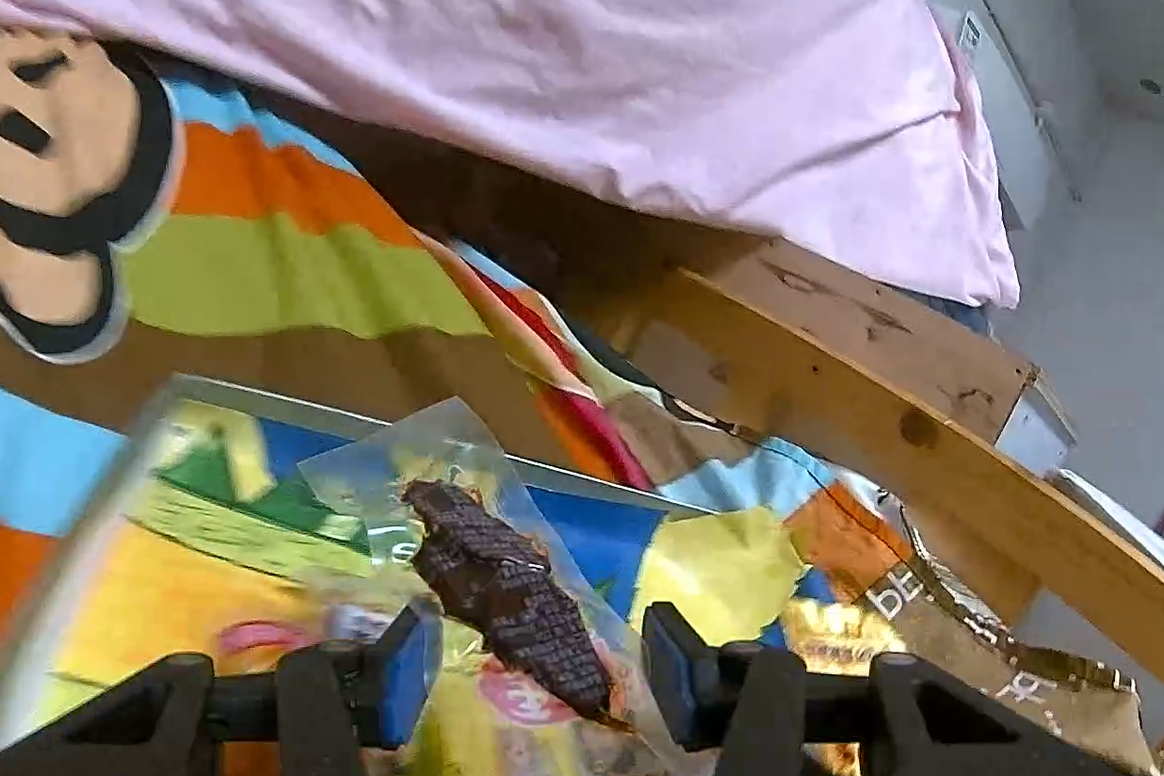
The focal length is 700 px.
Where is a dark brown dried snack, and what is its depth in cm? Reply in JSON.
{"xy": [489, 578], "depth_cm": 15.2}
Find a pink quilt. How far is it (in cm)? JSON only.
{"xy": [662, 5], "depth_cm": 48.5}
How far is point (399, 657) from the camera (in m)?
0.111
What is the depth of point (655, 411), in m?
0.462
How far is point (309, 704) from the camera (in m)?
0.081
